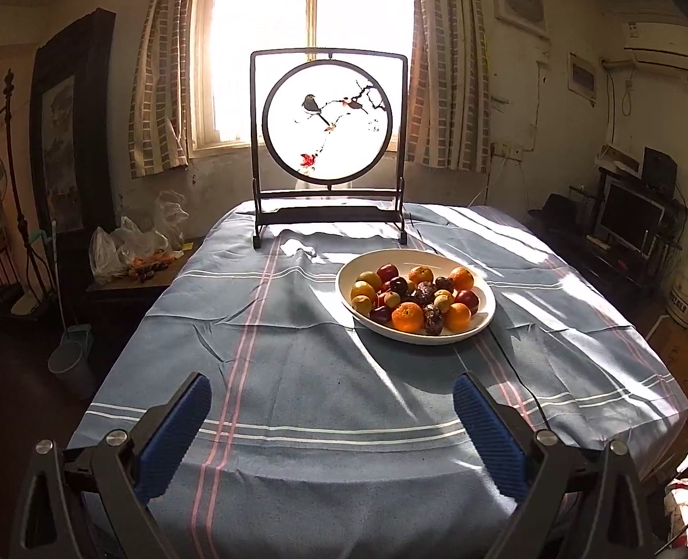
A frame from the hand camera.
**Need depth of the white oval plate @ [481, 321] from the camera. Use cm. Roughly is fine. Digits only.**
40

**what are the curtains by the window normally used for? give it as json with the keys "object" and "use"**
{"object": "curtains", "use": "blocking light and giving privacy"}

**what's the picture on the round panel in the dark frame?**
a bird and branches with red flowers

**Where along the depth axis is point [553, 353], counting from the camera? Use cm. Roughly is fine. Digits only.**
36

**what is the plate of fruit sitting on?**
the table with the blue-grey cloth

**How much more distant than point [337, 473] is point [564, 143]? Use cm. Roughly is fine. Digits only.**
101

